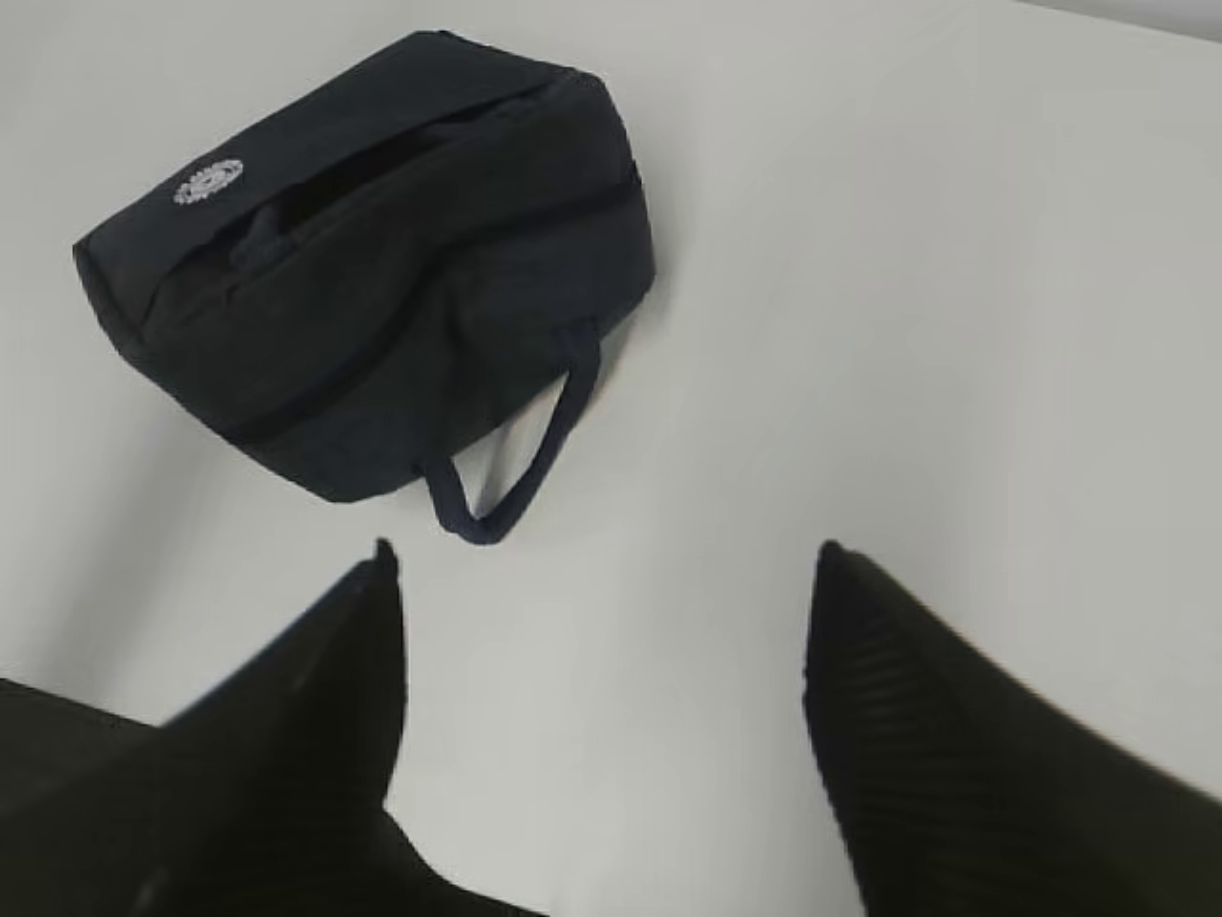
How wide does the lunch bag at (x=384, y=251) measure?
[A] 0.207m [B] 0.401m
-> A
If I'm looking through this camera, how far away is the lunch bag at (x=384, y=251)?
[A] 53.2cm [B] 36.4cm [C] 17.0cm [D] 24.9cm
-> B
